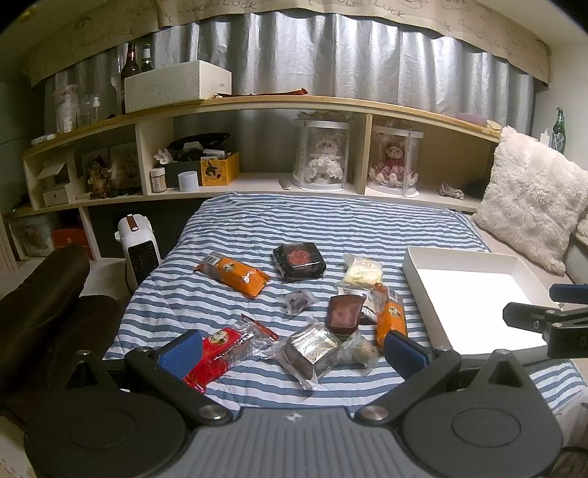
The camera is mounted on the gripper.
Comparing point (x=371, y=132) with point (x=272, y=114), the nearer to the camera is point (x=371, y=132).
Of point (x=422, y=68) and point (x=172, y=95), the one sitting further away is point (x=422, y=68).
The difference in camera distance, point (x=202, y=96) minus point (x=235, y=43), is -16 centimeters.
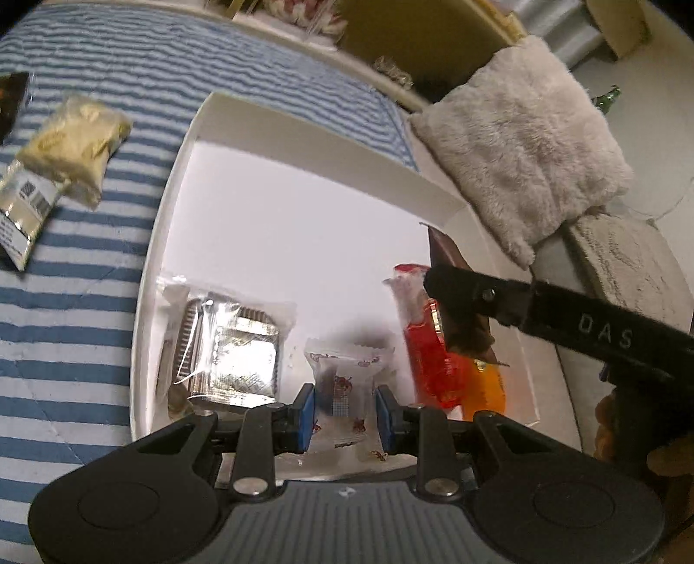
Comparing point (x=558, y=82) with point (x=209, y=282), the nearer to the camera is point (x=209, y=282).
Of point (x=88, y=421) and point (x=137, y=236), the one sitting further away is point (x=137, y=236).
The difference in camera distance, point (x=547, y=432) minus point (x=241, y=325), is 23 centimeters.
